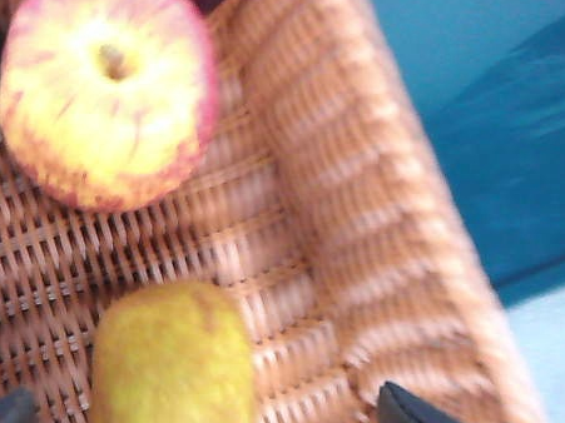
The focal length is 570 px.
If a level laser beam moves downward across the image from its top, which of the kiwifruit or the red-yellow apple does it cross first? the red-yellow apple
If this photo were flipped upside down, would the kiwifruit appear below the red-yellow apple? no
